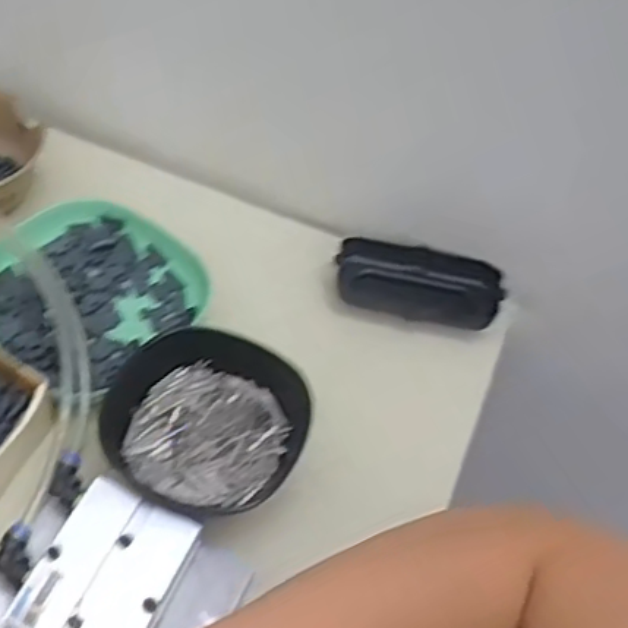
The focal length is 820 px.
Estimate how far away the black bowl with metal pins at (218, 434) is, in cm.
46.3
